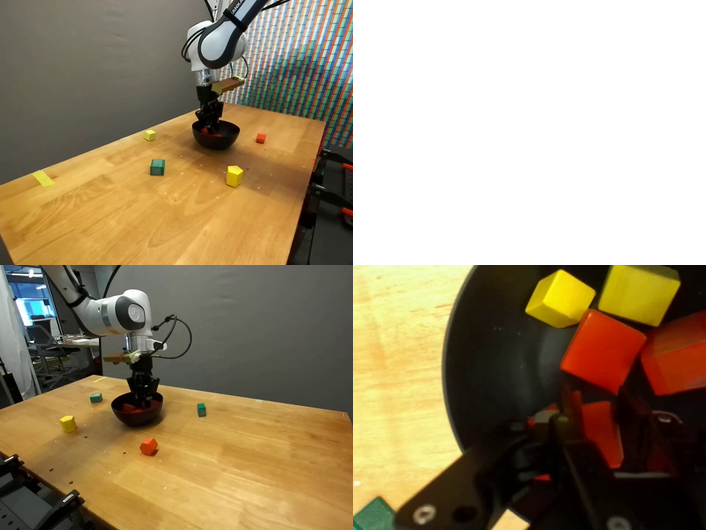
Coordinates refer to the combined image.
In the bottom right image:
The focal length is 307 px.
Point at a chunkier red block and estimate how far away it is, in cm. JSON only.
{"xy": [687, 354], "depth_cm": 15.7}
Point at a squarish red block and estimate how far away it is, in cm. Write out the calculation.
Location: (604, 350)
Opposite edges: (588, 382), (618, 321)
Size in the image = sqrt((618 - 588)^2 + (382 - 321)^2) = 68 px
Real size: about 3.6 cm
Distance from the camera = focal length * real size / size in the image = 307 * 3.6 / 68 = 16.3 cm
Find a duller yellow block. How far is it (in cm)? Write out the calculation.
Location: (639, 288)
Opposite edges: (606, 280), (671, 301)
Size in the image = sqrt((671 - 606)^2 + (301 - 280)^2) = 68 px
Real size: about 3.7 cm
Distance from the camera = focal length * real size / size in the image = 307 * 3.7 / 68 = 16.7 cm
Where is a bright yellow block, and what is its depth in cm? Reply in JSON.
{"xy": [562, 300], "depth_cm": 16.2}
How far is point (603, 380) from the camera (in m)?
0.169
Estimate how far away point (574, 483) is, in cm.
8.4
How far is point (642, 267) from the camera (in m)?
0.160
